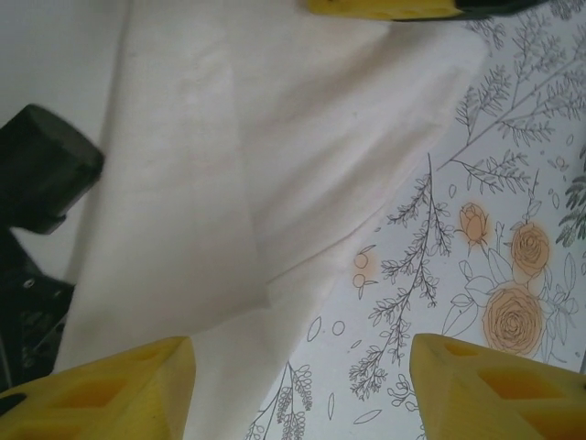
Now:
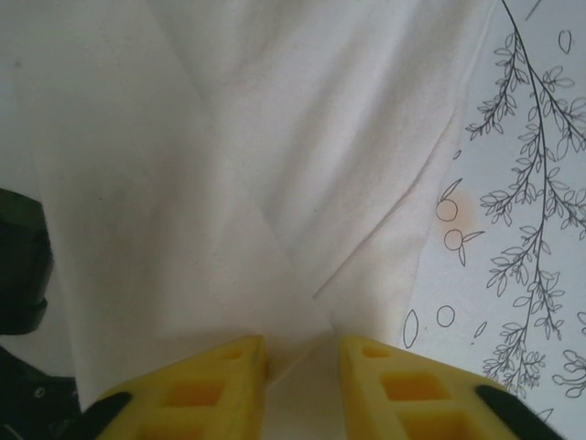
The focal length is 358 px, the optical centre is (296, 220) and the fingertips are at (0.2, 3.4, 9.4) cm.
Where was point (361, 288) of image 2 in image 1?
[296, 287]
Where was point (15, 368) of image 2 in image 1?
[19, 257]
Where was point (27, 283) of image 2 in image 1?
[55, 199]
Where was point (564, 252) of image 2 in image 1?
[417, 312]
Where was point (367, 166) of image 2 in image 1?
[327, 213]
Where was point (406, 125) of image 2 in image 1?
[358, 199]
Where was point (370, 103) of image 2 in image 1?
[342, 176]
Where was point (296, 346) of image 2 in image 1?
[242, 304]
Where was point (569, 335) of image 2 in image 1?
[404, 364]
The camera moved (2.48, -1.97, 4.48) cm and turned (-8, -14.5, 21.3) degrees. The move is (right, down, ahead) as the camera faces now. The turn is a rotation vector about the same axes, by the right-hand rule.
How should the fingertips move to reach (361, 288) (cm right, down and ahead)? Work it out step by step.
Match in image 1: (296, 287)
Lens distortion: small
With the camera's turn undone = (296, 287) rotated by (8, 14.5, -21.3) degrees = (402, 217)
Parallax in y = 217 - 288 = -71 px
Pixels from centre = 217 - 220 = -3 px
Depth = (focal length × move down - pixels from centre × move ahead) / parallax = (358 × (-1.97) - (-3) × 4.48) / (-71) = (-705.26 - (-13.44)) / (-71) = -691.82 / (-71) = 9.7 cm
Right of the camera = (x - centre x) × depth / focal length = (361 - 296) × 9.7 / 358 = 1.8 cm
Down from the camera = (y - centre y) × depth / focal length = (288 - 220) × 9.7 / 358 = 1.8 cm
From the fingertips = (right, down, depth) - fingertips = (1.8, 1.8, 9.7) - (0.2, 3.4, 9.4) = (1.6, -1.6, 0.3) cm
Would closing now pinch that exact spot? maybe
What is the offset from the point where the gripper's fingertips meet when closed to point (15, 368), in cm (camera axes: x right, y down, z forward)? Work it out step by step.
Match in image 1: (19, 257)
Lens distortion: small
With the camera's turn undone = (19, 257) rotated by (8, 14.5, -21.3) degrees = (162, 274)
Parallax in x = 162 - 15 = 147 px
Pixels from centre = 162 - 296 = -134 px
Depth = (focal length × move right - pixels from centre × move ahead) / parallax = (358 × 2.48 - (-134) × 4.48) / 147 = (887.84 - (-600.32)) / 147 = 1488.16 / 147 = 10.1 cm
Right of the camera = (x - centre x) × depth / focal length = (15 - 296) × 10.1 / 358 = -7.9 cm
Down from the camera = (y - centre y) × depth / focal length = (368 - 220) × 10.1 / 358 = 4.2 cm
From the fingertips = (right, down, depth) - fingertips = (-7.9, 4.2, 10.1) - (0.2, 3.4, 9.4) = (-8.1, 0.8, 0.7) cm
Would closing now pinch that exact spot? no
